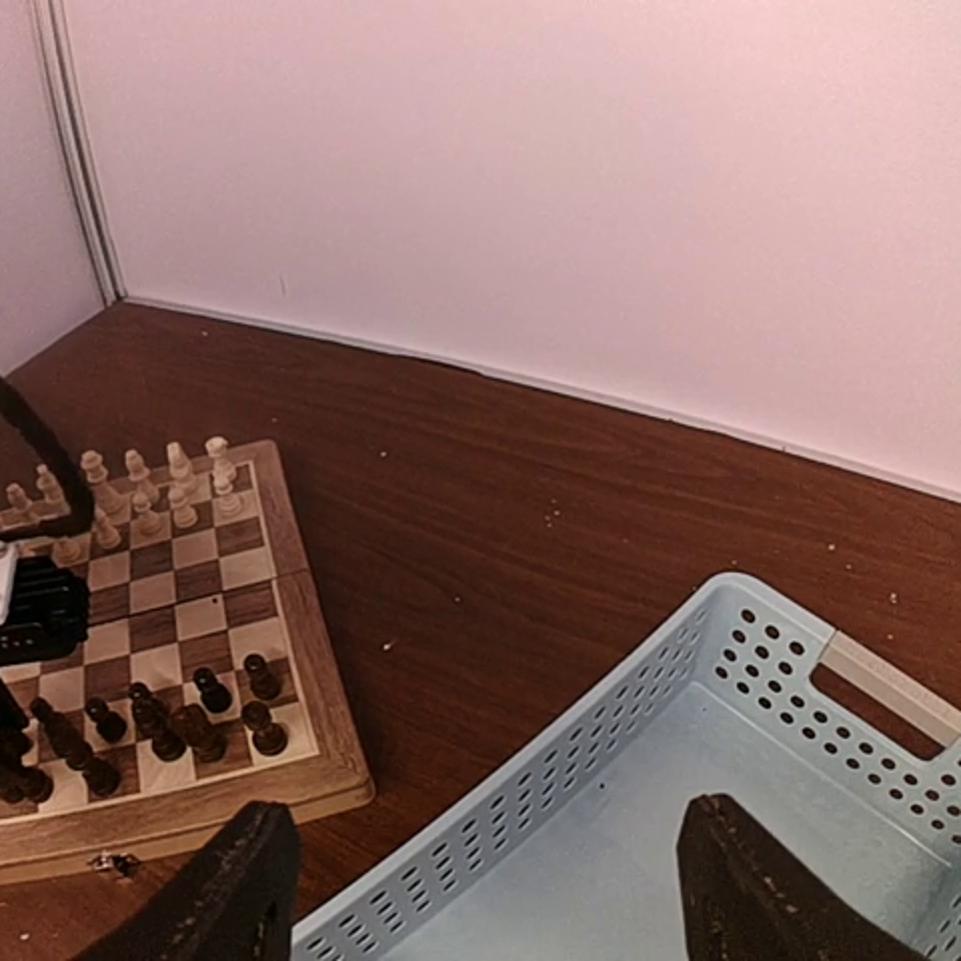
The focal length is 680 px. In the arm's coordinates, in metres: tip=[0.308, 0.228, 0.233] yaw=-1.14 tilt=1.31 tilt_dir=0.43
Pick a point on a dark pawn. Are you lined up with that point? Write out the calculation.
Dark pawn: at (217, 699)
Where the gripper would land, going straight down: below the picture
Gap right in the picture ≈ -0.143 m
Gap up in the picture ≈ 0.141 m
Picture right, in the arm's axes = (cos(yaw), sin(yaw)) = (cos(-1.14), sin(-1.14)) = (0.418, -0.909)
Picture up, in the arm's axes = (-sin(yaw), cos(yaw)) = (0.909, 0.418)
Move = gap right × picture right + gap up × picture up = -0.143 × (0.418, -0.909) + 0.141 × (0.909, 0.418) = (0.068, 0.189) m
Target = tip + move = (0.308, 0.228) + (0.068, 0.189) = (0.376, 0.417) m
Distance to move = √(0.068² + 0.189²) = 0.201 m
Lined up (within 0.02 m)? 0.201 ≥ 0.02, so no
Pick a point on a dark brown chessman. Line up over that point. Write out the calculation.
Dark brown chessman: at (271, 739)
Where the gripper would land, going straight down: below the picture
Gap right in the picture ≈ -0.110 m
Gap up in the picture ≈ 0.121 m
Picture right, in the arm's axes = (cos(yaw), sin(yaw)) = (cos(-1.14), sin(-1.14)) = (0.418, -0.909)
Picture up, in the arm's axes = (-sin(yaw), cos(yaw)) = (0.909, 0.418)
Move = gap right × picture right + gap up × picture up = -0.110 × (0.418, -0.909) + 0.121 × (0.909, 0.418) = (0.064, 0.151) m
Target = tip + move = (0.308, 0.228) + (0.064, 0.151) = (0.372, 0.379) m
Distance to move = √(0.064² + 0.151²) = 0.164 m
Lined up already (within 0.02 m)? 0.164 ≥ 0.02, so no
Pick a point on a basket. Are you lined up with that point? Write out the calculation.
Basket: at (551, 861)
Where the gripper would land, going straight down: below the picture
Gap right in the picture ≈ 0.024 m
Gap up in the picture ≈ 0.069 m
Picture right, in the arm's axes = (cos(yaw), sin(yaw)) = (cos(-1.14), sin(-1.14)) = (0.418, -0.909)
Picture up, in the arm's axes = (-sin(yaw), cos(yaw)) = (0.909, 0.418)
Move = gap right × picture right + gap up × picture up = 0.024 × (0.418, -0.909) + 0.069 × (0.909, 0.418) = (0.073, 0.007) m
Target = tip + move = (0.308, 0.228) + (0.073, 0.007) = (0.381, 0.235) m
Distance to move = √(0.073² + 0.007²) = 0.073 m
Lined up (within 0.02 m)? 0.073 ≥ 0.02, so no
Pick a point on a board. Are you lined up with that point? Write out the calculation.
Board: at (217, 591)
Where the gripper would land, going straight down: below the picture
Gap right in the picture ≈ -0.165 m
Gap up in the picture ≈ 0.219 m
Picture right, in the arm's axes = (cos(yaw), sin(yaw)) = (cos(-1.14), sin(-1.14)) = (0.418, -0.909)
Picture up, in the arm's axes = (-sin(yaw), cos(yaw)) = (0.909, 0.418)
Move = gap right × picture right + gap up × picture up = -0.165 × (0.418, -0.909) + 0.219 × (0.909, 0.418) = (0.130, 0.242) m
Target = tip + move = (0.308, 0.228) + (0.130, 0.242) = (0.438, 0.470) m
Distance to move = √(0.130² + 0.242²) = 0.275 m
Lined up (within 0.02 m)? 0.275 ≥ 0.02, so no
